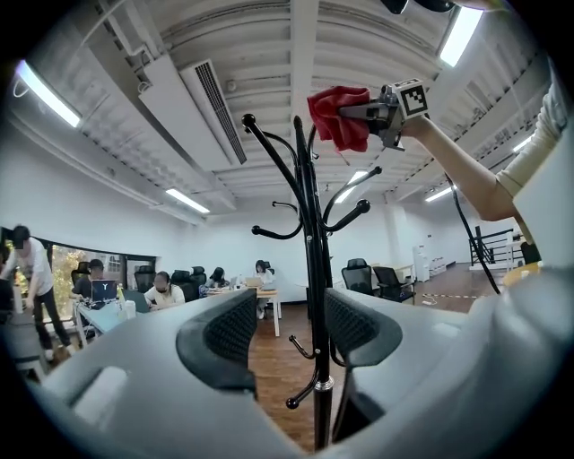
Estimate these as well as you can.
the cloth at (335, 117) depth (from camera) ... 25 centimeters
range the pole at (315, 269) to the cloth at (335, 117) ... 33 centimeters
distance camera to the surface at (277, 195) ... 367 centimeters
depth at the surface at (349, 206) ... 362 centimeters
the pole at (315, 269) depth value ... 26 centimeters
